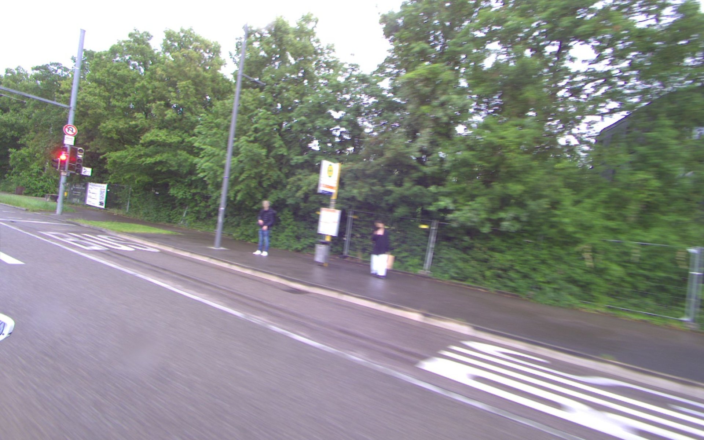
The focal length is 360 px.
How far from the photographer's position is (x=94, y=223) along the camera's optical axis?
17275 millimetres

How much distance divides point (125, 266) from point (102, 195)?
2351 centimetres

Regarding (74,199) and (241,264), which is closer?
(241,264)

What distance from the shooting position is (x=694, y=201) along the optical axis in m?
10.5

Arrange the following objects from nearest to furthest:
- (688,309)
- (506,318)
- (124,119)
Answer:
(506,318)
(688,309)
(124,119)

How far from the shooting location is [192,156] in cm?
2121

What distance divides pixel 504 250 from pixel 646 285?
366 cm

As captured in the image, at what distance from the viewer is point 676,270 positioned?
369 inches

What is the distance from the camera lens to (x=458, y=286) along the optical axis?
38.8 feet

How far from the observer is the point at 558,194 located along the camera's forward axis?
10.9 meters

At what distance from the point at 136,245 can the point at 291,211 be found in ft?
20.2

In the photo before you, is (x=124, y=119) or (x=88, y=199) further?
(x=88, y=199)

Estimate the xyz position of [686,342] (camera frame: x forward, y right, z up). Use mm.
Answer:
(7495, 6891, -2243)

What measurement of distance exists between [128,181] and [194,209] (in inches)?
158

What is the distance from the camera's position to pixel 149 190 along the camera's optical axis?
23821mm

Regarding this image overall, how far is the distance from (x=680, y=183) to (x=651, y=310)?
412 cm

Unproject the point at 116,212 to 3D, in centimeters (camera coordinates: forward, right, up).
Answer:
(2542, -1667, 120)

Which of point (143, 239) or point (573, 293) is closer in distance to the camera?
point (573, 293)

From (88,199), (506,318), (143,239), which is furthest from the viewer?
(88,199)

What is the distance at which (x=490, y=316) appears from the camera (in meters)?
7.57

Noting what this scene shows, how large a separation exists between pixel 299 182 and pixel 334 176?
153 inches

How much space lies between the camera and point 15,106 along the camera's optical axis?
41287 millimetres

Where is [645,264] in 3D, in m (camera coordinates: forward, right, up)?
(9.76, 7.89, -0.90)
